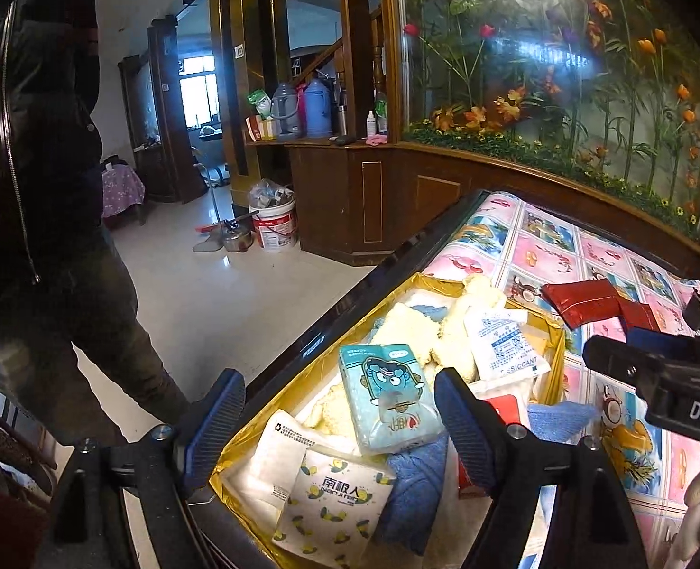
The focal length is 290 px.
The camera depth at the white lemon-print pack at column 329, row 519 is 12.2 centimeters.
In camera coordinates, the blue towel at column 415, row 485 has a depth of 13.8 centimeters.
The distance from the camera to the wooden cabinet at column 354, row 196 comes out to 154.1 centimeters.
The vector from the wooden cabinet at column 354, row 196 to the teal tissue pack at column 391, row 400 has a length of 148.5 centimeters.
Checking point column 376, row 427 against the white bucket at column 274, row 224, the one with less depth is point column 376, row 427.
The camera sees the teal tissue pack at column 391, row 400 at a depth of 16.0 centimeters.
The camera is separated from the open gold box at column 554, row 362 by 21.7 centimeters.
